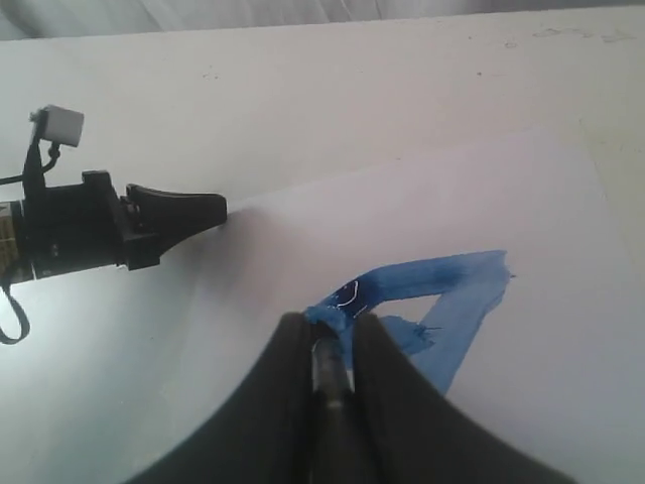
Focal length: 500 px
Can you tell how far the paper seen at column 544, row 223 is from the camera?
30.4 centimeters

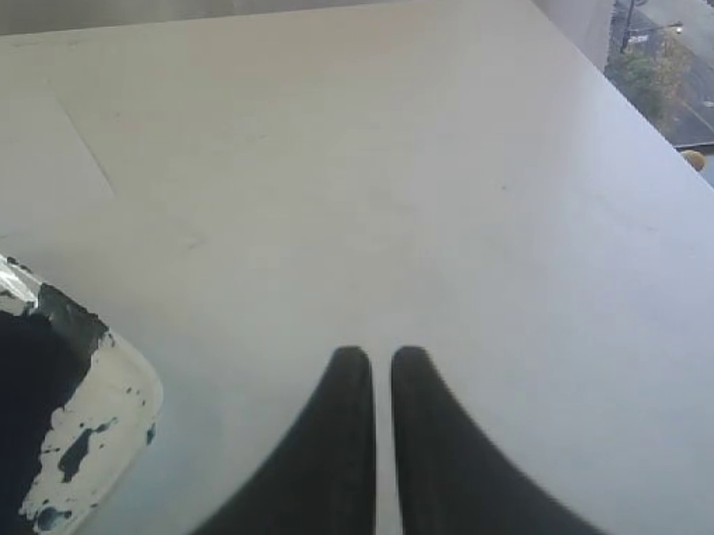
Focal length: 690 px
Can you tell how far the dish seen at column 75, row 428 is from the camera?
31.1 centimeters

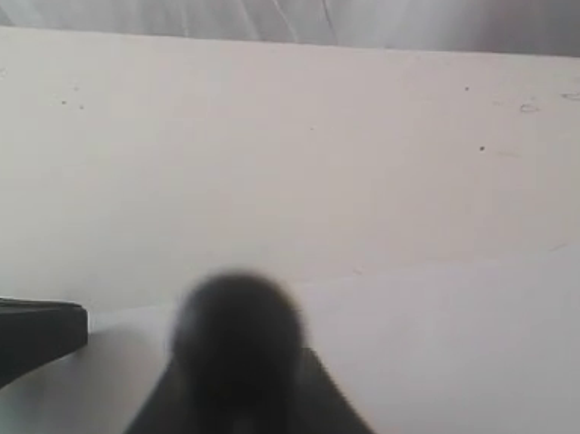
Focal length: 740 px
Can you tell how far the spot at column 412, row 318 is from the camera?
35.5 centimeters

